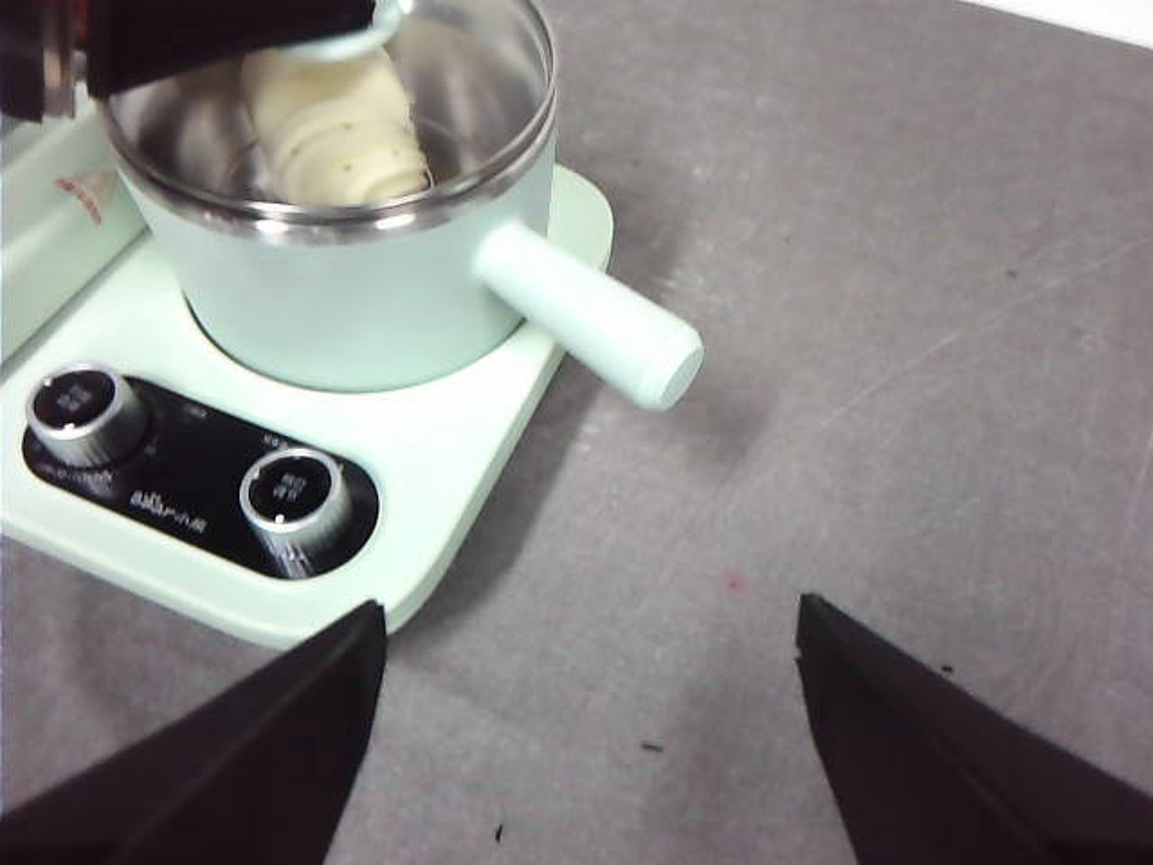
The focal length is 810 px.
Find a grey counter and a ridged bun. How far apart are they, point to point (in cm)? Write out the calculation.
Grey counter: at (901, 363), depth ~ 41.9 cm
Ridged bun: at (344, 127), depth ~ 29.3 cm
Offset in the image plane ~ 25.9 cm
Depth offset = 41.9 - 29.3 = 12.6 cm
Distance = sqrt(offset in the image plane**2 + depth offset**2) = sqrt(25.9**2 + 12.6**2) = 28.8 cm
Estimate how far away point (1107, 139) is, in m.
0.538
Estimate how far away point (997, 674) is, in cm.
33.2
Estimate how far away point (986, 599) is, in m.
0.350
